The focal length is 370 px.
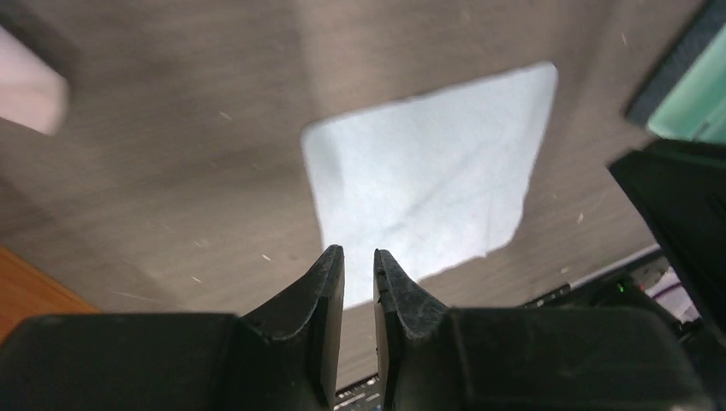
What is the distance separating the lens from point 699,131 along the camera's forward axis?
254 mm

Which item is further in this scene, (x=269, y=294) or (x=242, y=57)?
(x=269, y=294)

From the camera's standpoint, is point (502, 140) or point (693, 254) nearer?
point (693, 254)

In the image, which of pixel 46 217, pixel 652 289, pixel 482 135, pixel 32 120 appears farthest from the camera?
pixel 652 289

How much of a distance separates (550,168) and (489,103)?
8.4 cm

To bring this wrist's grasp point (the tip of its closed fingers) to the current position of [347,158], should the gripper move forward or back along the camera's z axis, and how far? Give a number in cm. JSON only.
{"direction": "forward", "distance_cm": 2.5}

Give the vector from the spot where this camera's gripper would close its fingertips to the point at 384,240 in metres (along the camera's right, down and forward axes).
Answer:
(0.015, 0.001, 0.069)

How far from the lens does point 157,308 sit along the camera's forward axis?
0.181 m

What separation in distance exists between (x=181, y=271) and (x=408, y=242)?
0.127 metres

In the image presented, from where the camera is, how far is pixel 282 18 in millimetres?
128

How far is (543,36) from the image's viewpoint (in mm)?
177

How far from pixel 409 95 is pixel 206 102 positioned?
0.086 metres

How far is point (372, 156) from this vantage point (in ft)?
0.587

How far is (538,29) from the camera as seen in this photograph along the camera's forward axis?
0.570ft

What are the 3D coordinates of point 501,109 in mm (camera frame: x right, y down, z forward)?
(73, -52, 194)

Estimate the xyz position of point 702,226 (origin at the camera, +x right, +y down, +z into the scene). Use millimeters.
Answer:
(134, 7, 144)

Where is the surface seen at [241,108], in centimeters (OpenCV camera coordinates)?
(-4.6, -3.8, 14.1)

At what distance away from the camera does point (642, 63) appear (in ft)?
0.715

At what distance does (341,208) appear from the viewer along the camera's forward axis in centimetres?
19.1

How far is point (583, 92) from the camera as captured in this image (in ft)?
0.694

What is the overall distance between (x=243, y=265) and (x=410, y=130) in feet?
0.351

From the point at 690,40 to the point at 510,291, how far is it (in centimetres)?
21.4

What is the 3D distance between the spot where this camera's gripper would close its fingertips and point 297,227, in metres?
0.049

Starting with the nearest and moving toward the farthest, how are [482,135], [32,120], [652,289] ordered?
1. [32,120]
2. [482,135]
3. [652,289]

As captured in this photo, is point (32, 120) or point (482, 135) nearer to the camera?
point (32, 120)

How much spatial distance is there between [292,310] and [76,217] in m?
0.112

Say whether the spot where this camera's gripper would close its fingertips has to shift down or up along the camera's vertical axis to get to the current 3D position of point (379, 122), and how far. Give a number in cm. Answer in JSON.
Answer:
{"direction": "up", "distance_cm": 5.7}
